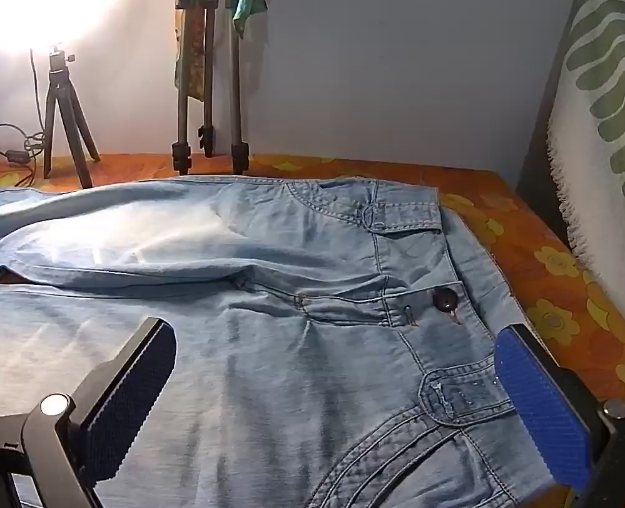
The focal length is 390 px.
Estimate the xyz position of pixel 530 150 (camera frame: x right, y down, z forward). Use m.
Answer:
(0.415, -0.190, 0.633)

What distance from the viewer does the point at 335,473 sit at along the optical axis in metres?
0.219

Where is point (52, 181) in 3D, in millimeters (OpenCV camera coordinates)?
(-394, -98, 479)

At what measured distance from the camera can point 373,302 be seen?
34.1 centimetres

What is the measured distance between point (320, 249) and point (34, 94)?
542mm

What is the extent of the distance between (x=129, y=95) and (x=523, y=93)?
67.8 centimetres

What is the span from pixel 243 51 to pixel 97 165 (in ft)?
0.988

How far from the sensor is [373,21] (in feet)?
1.667

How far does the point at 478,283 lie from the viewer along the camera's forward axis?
1.160ft

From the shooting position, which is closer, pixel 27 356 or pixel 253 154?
pixel 27 356

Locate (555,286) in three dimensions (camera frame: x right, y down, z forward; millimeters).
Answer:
(280, 44, 385)

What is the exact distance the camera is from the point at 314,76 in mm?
559

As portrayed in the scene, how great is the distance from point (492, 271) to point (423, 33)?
399 millimetres

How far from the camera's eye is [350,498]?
0.670 ft

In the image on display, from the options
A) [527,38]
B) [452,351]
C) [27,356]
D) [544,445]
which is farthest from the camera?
[527,38]

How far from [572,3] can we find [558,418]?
2.399ft

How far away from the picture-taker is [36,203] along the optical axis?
0.388m

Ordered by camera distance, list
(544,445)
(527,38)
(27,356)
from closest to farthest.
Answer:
(544,445) < (27,356) < (527,38)

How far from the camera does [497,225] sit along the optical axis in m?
0.494

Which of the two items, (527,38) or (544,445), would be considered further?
(527,38)

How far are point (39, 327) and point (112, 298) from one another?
7.5 centimetres

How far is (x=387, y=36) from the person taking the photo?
52.2 centimetres

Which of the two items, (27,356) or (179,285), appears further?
(179,285)
